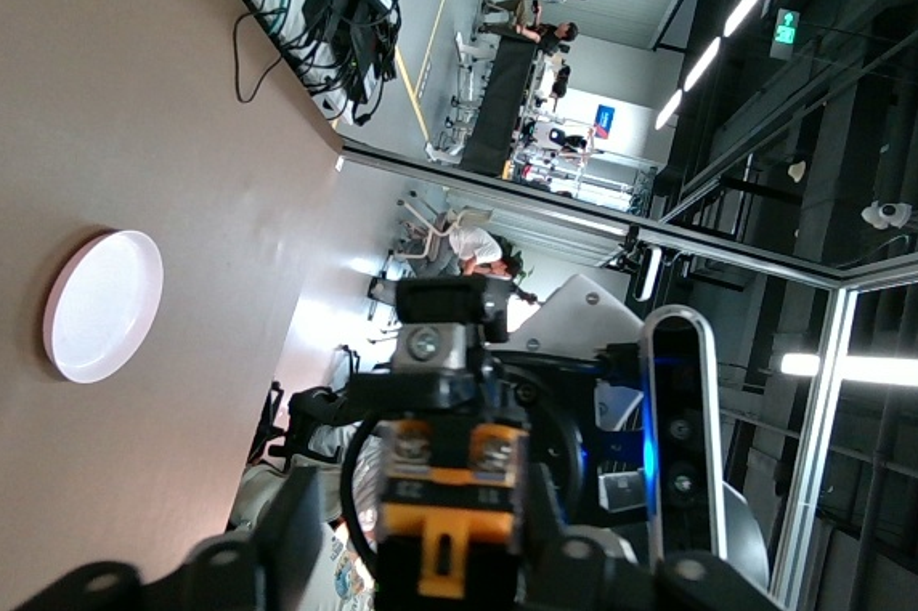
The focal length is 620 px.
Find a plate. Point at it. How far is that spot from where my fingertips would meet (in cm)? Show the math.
Where the fingertips would meet: at (418, 496), depth ≈ 16.4 cm
Plate: at (105, 295), depth ≈ 73.3 cm
Ahead = object depth − fingertip depth = 73.3 − 16.4 = 56.9 cm
Right of the fingertips ≈ -40.8 cm
Down from the fingertips ≈ -2.2 cm
Distance = √(ahead² + right² + down²) = √(56.9² + (-40.8)² + (-2.2)²) = 70.1 cm
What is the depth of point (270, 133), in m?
1.079
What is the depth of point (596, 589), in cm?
10.4
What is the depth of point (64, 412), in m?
0.729
